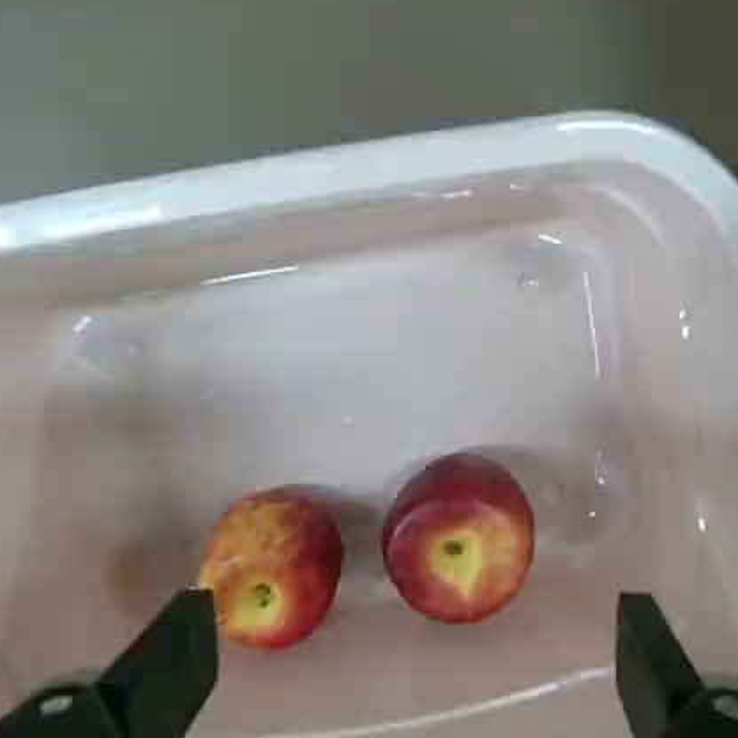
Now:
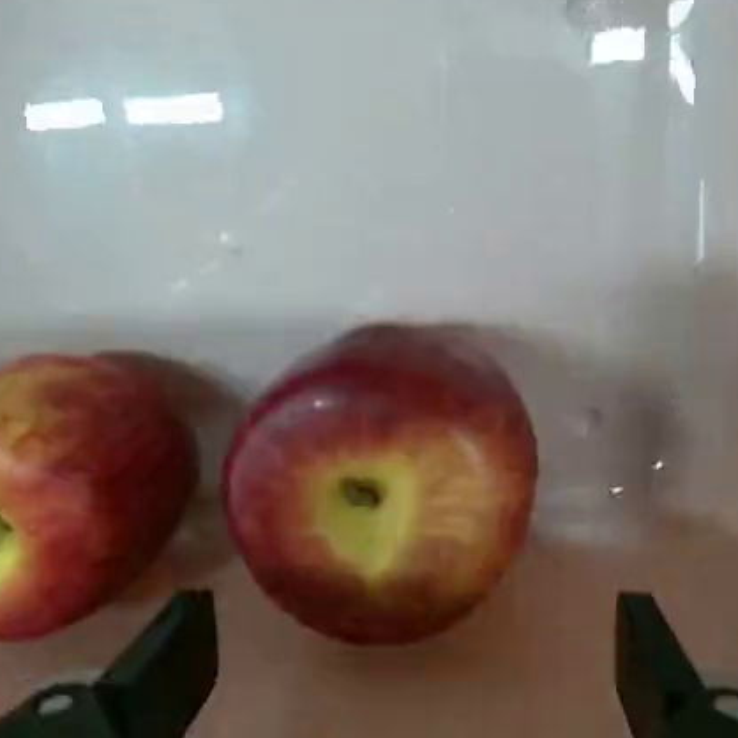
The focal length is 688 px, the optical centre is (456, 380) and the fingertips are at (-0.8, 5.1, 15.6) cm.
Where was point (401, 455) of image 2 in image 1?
[471, 528]
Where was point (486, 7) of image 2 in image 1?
[477, 288]
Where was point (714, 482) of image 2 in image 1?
[627, 518]
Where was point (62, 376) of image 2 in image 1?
[285, 508]
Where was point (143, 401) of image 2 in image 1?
[321, 513]
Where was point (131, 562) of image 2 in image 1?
[330, 600]
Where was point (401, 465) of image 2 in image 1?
[471, 532]
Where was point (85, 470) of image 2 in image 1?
[311, 555]
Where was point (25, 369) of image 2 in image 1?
[261, 506]
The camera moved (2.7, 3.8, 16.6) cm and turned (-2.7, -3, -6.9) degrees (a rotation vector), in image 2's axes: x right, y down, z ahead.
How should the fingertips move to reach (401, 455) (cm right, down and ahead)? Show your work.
Same point in image 1: (471, 528)
Lens distortion: small
With the camera's turn undone = (471, 528) rotated by (2.7, 3, 6.9) degrees = (491, 498)
Disparity in x = 491 - 401 = 90 px
Pixels from centre = 491 - 456 = 35 px
Depth = (focal length * move right - pixels from centre * move ahead) / disparity = (688 * 2.7 - 35 * 16.6) / 90 = (1857.6 - 581) / 90 = 1276.6 / 90 = 14.2 cm
Right of the camera = (x - centre x) * depth / focal length = (401 - 456) * 14.2 / 688 = -1.1 cm
Down from the camera = (y - centre y) * depth / focal length = (455 - 380) * 14.2 / 688 = 1.5 cm
From the fingertips = (right, down, depth) - fingertips = (-1.1, 1.5, 14.2) - (-0.8, 5.1, 15.6) = (-0.3, -3.6, -1.4) cm
Between the fingers? no
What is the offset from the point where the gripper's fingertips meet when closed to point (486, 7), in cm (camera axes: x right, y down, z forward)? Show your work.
Same point in image 1: (477, 288)
Lens distortion: small
With the camera's turn undone = (477, 288) rotated by (2.7, 3, 6.9) degrees = (526, 260)
Disparity in y = 260 - 7 = 253 px
Pixels from centre = 260 - 380 = -120 px
Depth = (focal length * move down - pixels from centre * move ahead) / disparity = (688 * 3.8 - (-120) * 16.6) / 253 = (2614.4 - (-1992)) / 253 = 4606.4 / 253 = 18.2 cm
Right of the camera = (x - centre x) * depth / focal length = (486 - 456) * 18.2 / 688 = 0.8 cm
Down from the camera = (y - centre y) * depth / focal length = (7 - 380) * 18.2 / 688 = -9.9 cm
From the fingertips = (right, down, depth) - fingertips = (0.8, -9.9, 18.2) - (-0.8, 5.1, 15.6) = (1.6, -15.0, 2.6) cm
Between the fingers? no
